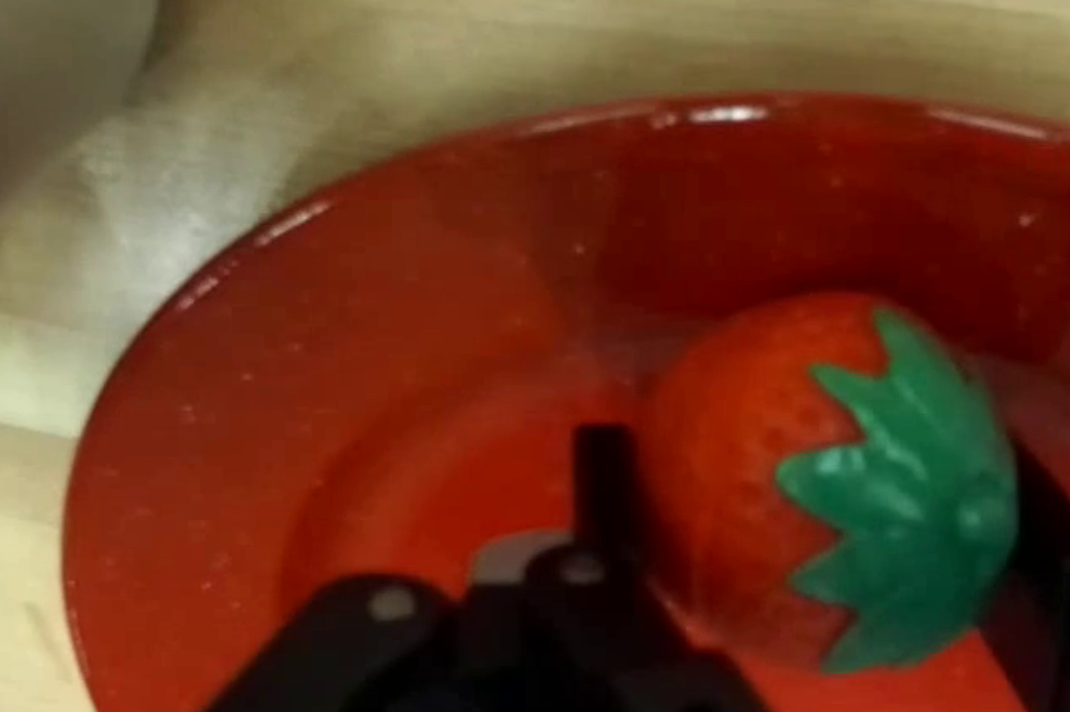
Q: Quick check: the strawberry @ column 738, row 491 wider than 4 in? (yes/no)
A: no
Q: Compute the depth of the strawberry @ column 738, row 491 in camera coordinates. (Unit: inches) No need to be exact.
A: 5 in or so.
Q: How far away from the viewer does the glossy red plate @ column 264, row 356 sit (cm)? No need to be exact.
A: Depth: 17 cm.
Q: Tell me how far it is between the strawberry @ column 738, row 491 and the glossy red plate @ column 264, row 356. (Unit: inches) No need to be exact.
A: About 3 in apart.
